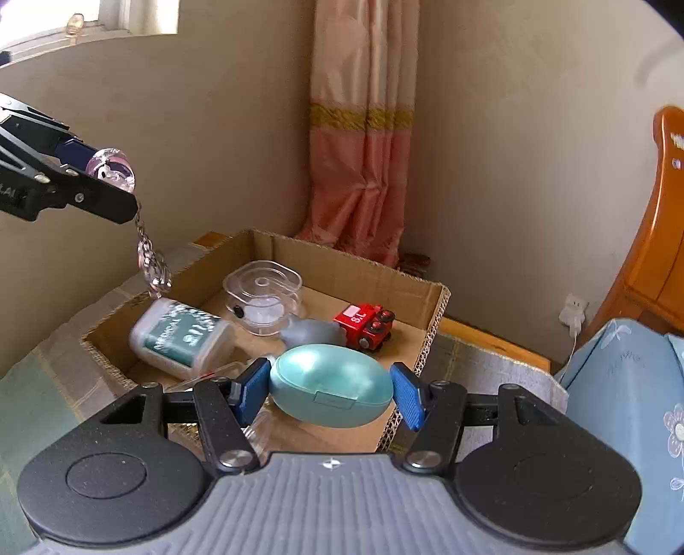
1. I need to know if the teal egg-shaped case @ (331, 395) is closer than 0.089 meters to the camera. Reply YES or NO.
NO.
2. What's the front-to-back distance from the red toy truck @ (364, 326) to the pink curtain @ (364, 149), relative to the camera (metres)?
Roughly 0.342 meters.
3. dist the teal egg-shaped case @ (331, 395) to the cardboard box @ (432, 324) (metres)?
Roughly 0.175 meters.
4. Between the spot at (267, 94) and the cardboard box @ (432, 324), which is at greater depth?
The spot at (267, 94) sits farther back.
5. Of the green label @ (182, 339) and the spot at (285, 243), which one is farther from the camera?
The spot at (285, 243) is deeper.
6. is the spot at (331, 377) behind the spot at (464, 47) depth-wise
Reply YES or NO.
NO.
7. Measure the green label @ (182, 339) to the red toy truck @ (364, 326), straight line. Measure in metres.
Around 0.167 meters.
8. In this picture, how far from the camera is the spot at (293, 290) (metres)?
Close to 0.320 meters.
